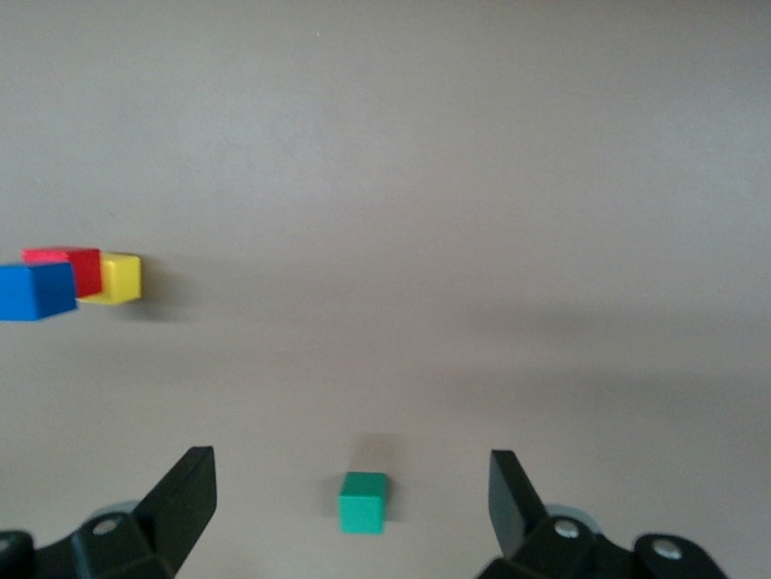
> Relative to the gripper, how far over to the left or right is the red block at (x=84, y=258)? Round it. Write numbers in words.
thirty centimetres to the left
> Advance the TCP 63 centimetres along its approach direction: would it remain short of the blue block at (x=36, y=290)?
no
> Does the blue block at (x=36, y=290) appear on the left or right relative to the tool tip?
left
> In image space from the wrist cam, does the gripper go up or down toward the red block at (x=84, y=258)?
up
